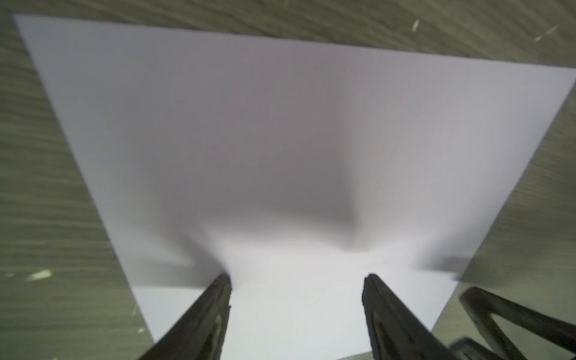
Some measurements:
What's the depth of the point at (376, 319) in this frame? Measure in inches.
3.2
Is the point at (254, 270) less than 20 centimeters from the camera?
yep
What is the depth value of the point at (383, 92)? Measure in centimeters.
7.3
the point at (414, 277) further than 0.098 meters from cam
yep
